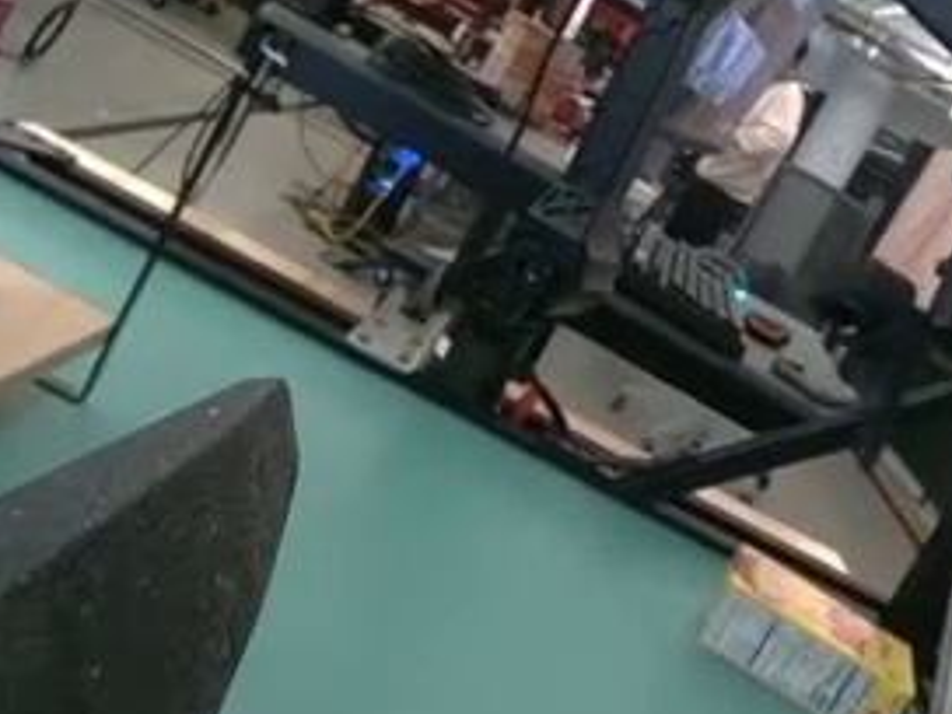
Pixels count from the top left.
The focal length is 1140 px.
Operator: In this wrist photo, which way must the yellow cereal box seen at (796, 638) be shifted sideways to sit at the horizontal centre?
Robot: left
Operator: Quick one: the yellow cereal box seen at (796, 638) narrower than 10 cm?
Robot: yep
